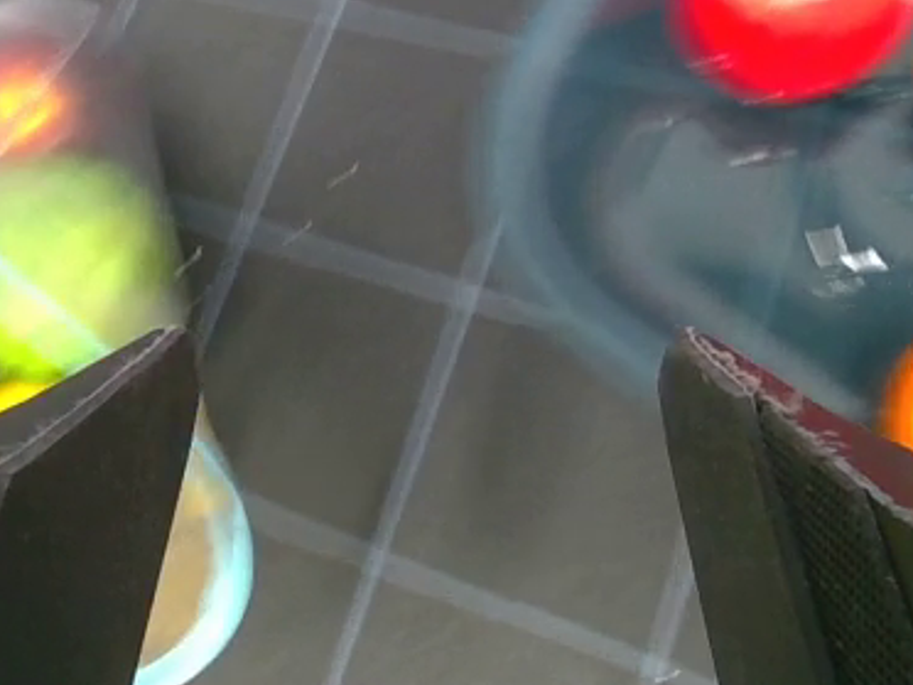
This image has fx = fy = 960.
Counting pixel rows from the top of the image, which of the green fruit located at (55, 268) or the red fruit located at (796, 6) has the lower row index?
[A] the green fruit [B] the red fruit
B

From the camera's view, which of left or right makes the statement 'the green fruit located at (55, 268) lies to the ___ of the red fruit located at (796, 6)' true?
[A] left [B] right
A

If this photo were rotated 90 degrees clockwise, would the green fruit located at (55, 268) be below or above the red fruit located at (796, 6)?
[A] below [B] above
B

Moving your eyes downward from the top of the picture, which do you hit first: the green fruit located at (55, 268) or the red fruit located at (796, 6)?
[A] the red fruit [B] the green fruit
A

